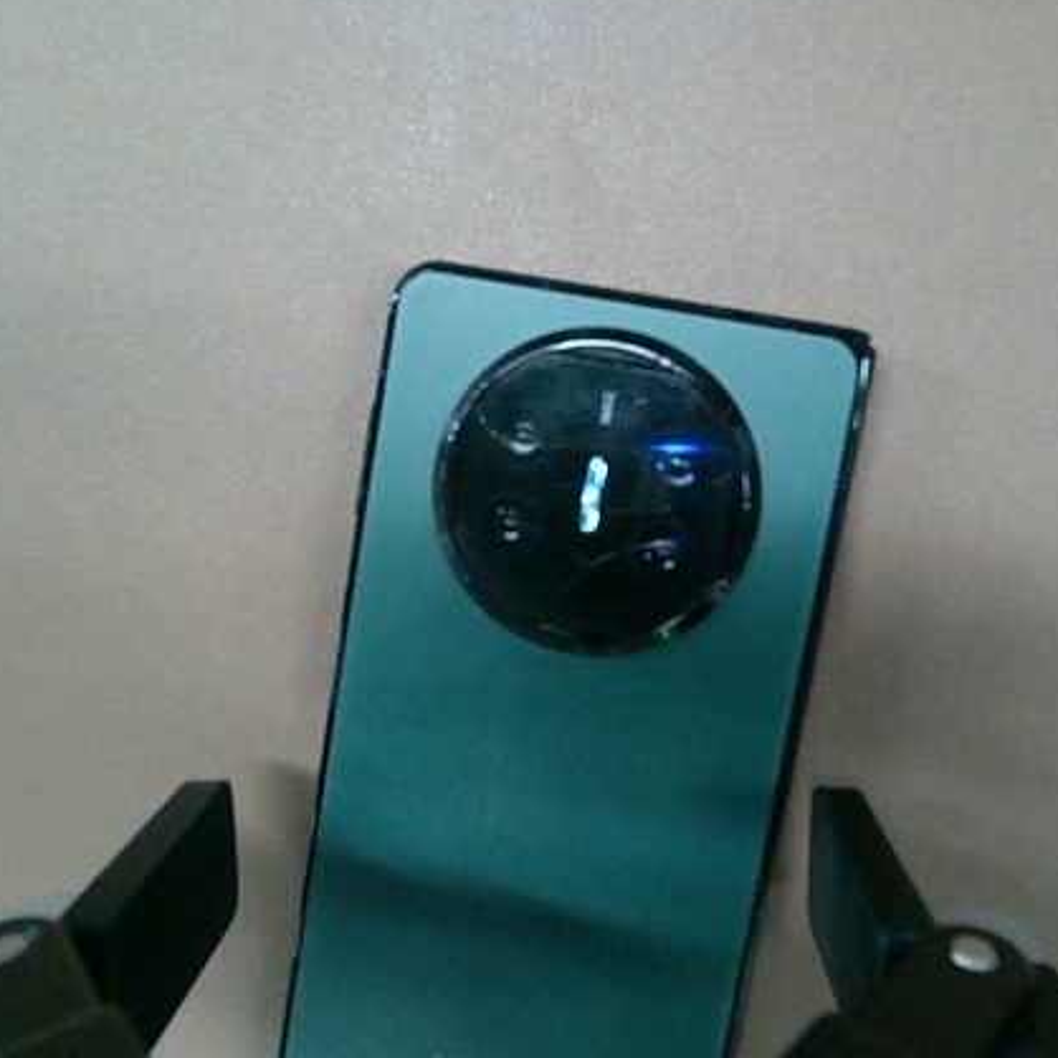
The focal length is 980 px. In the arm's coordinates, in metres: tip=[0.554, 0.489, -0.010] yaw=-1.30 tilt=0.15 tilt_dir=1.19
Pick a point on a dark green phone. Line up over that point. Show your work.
Dark green phone: pixel (583, 682)
Spot straight below the gripper: (531, 810)
Offset right in the image ≈ 0.010 m
Offset up in the image ≈ 0.026 m
Image right, in the arm's axes = (cos(yaw), sin(yaw)) = (cos(-1.30), sin(-1.30)) = (0.267, -0.964)
Image up, in the arm's axes = (-sin(yaw), cos(yaw)) = (0.964, 0.267)
Move = offset right · image right + offset up · image up = 0.010 · (0.267, -0.964) + 0.026 · (0.964, 0.267) = (0.028, -0.003) m
Target = tip + move = (0.554, 0.489) + (0.028, -0.003) = (0.582, 0.486) m
Length of the move = √(0.028² + (-0.003)²) = 0.028 m
Lined up to begin with (within 0.02 m)? 0.028 ≥ 0.02, so no
